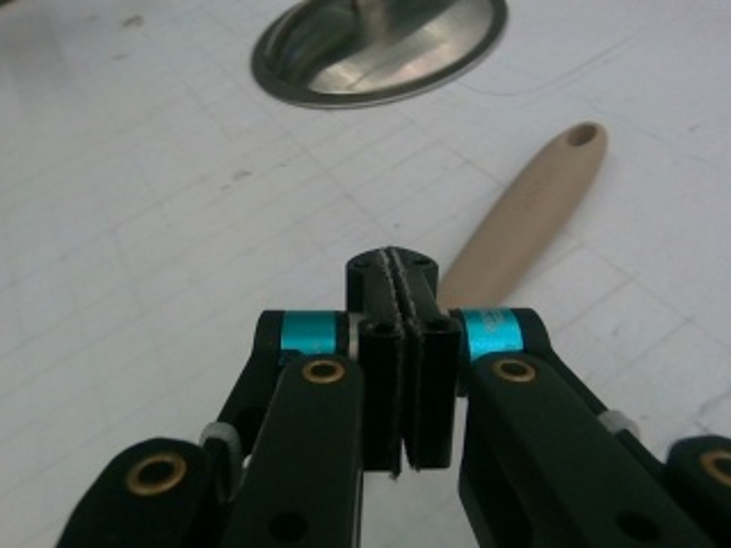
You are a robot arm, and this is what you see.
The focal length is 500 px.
Question: Need depth of the spot at pixel (106, 259) from the camera. A rough figure will do. Spell it out.
Answer: Twenty-one centimetres.

Question: Is the spot at pixel (293, 119) at less than 10 centimetres from the camera?
Answer: No.

Question: What's the additional depth of the spot at pixel (33, 44) compared with the spot at pixel (231, 126)? A rough figure will do. Spell it out.
Answer: Thirteen centimetres.

Question: How far away does the spot at pixel (368, 42) sit from the point where this was shot? A rough figure will do. Spell it out.
Answer: Twenty-seven centimetres.

Question: If I drew a straight line from the spot at pixel (368, 42) to the spot at pixel (231, 126), how long would it be? A rough figure will do. Spell it out.
Answer: Nine centimetres.

Question: What's the depth to the spot at pixel (478, 229)? A rough figure will do. Spell it out.
Answer: Eighteen centimetres.

